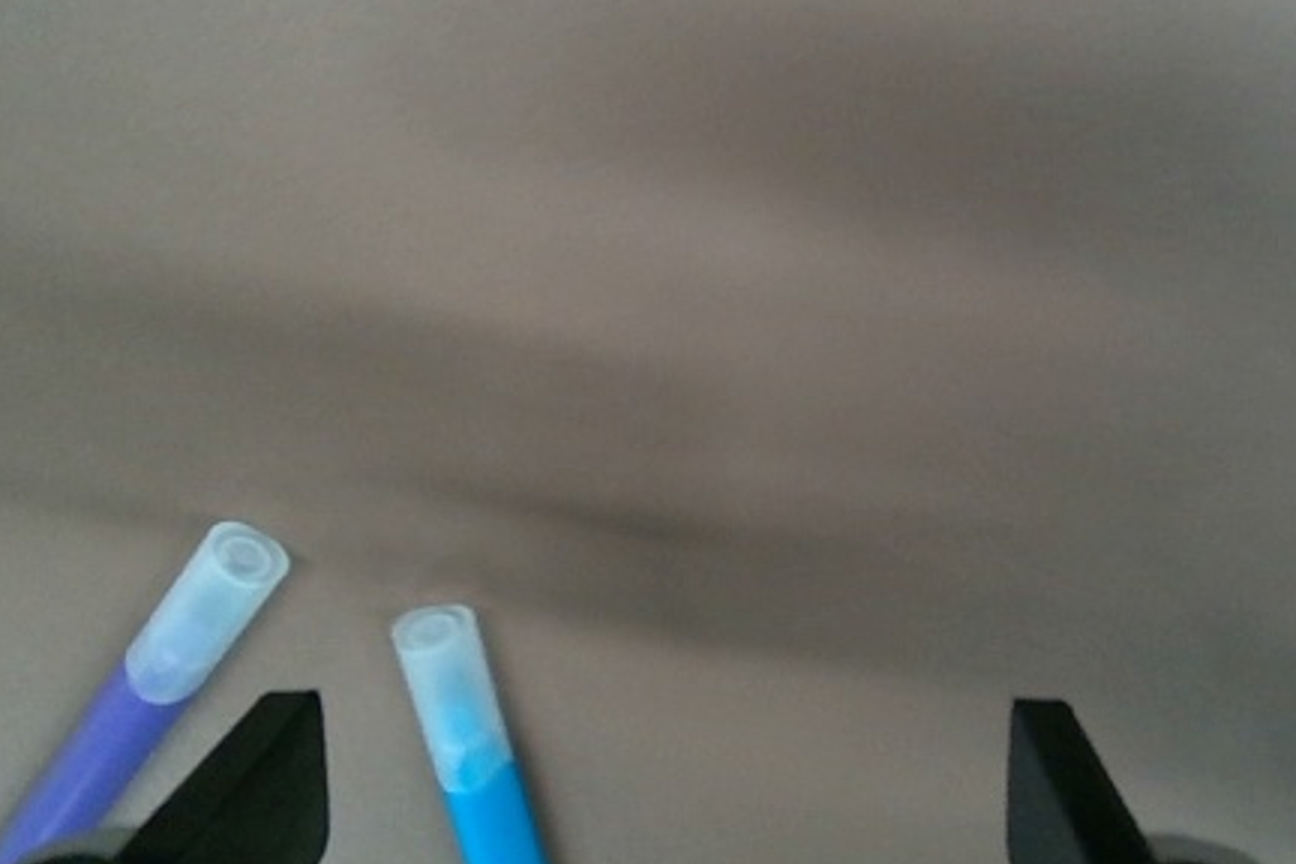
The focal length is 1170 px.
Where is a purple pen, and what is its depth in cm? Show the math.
Pixel: (136, 721)
Endpoints: (85, 711), (149, 755)
Span in pixels = sqrt((149 - 85)^2 + (755 - 711)^2) = 78 px
Actual span ≈ 1.5 cm
Distance = focal length * actual span / span in pixels = 1170 * 1.5 / 78 = 22.5 cm
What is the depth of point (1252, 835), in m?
0.247
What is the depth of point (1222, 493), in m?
0.214
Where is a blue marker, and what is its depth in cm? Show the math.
Pixel: (481, 811)
Endpoints: (454, 828), (529, 805)
Span in pixels = sqrt((529 - 454)^2 + (828 - 805)^2) = 78 px
Actual span ≈ 1.6 cm
Distance = focal length * actual span / span in pixels = 1170 * 1.6 / 78 = 24.0 cm
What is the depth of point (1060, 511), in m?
0.216
